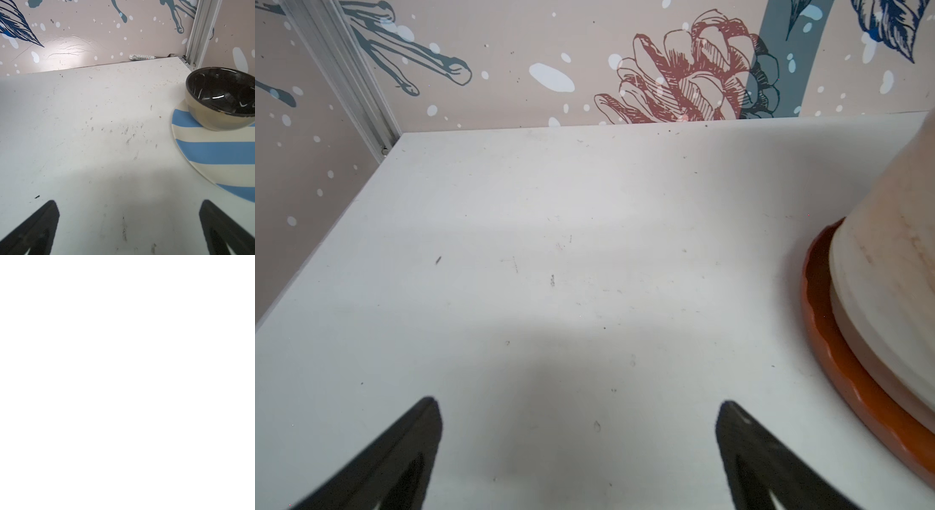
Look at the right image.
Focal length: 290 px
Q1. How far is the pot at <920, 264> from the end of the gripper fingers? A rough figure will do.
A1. 19cm

